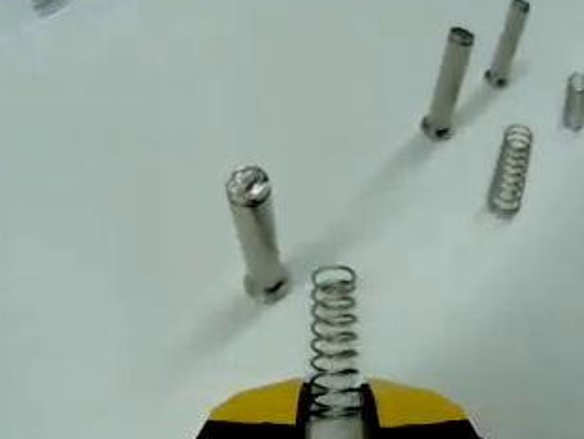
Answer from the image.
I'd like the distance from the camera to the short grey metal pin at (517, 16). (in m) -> 0.192 m
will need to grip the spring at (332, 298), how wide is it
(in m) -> 0.016 m
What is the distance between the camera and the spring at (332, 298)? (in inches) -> 5.7 in
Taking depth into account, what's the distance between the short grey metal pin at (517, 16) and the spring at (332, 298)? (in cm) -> 18.1 cm
